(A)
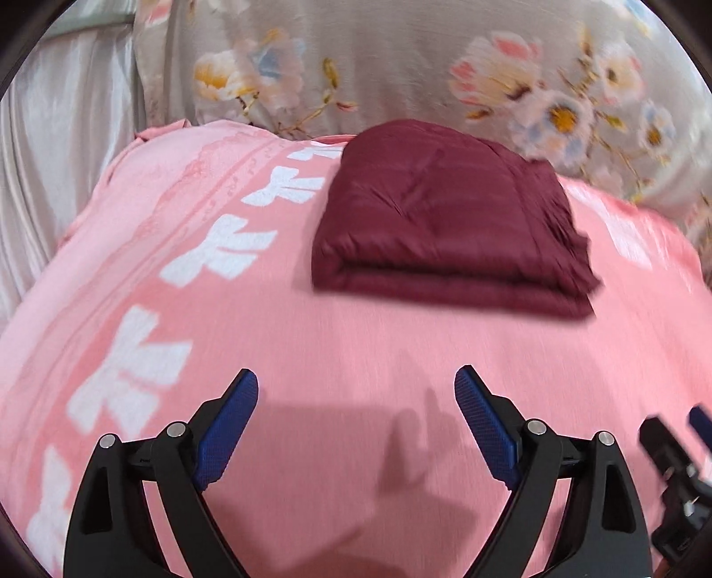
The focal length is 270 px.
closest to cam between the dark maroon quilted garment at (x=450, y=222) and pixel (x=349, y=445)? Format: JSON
{"answer": "pixel (x=349, y=445)"}
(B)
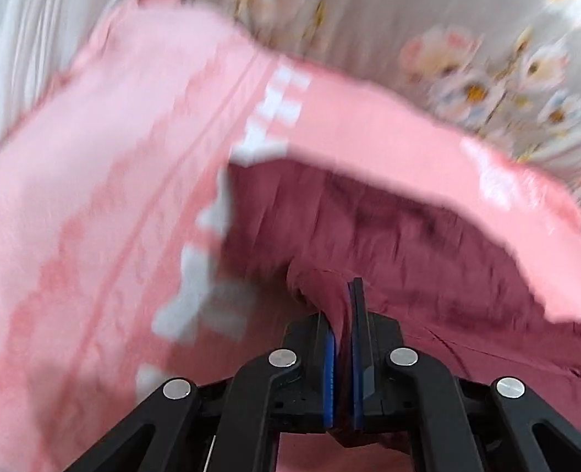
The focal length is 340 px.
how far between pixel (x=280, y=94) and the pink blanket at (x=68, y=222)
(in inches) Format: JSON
{"answer_in": 20.0}
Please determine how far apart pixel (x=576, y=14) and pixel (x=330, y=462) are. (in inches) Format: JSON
{"answer_in": 41.5}
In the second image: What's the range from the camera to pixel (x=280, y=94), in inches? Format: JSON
{"answer_in": 26.8}
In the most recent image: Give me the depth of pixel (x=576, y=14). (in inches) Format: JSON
{"answer_in": 19.3}
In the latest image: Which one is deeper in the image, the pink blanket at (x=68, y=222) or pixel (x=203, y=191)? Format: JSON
{"answer": "pixel (x=203, y=191)"}
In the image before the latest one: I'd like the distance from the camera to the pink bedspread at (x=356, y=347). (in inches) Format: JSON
{"answer_in": 6.7}
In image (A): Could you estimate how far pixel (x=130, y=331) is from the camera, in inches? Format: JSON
{"answer_in": 6.4}
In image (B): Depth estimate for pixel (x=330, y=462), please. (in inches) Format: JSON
{"answer_in": 10.3}
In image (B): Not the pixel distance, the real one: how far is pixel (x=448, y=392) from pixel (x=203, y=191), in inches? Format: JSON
{"answer_in": 16.2}
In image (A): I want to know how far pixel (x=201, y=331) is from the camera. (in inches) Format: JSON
{"answer_in": 6.8}
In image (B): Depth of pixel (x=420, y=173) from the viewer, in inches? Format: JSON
{"answer_in": 27.1}
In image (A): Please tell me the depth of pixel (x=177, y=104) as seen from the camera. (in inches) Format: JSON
{"answer_in": 16.8}
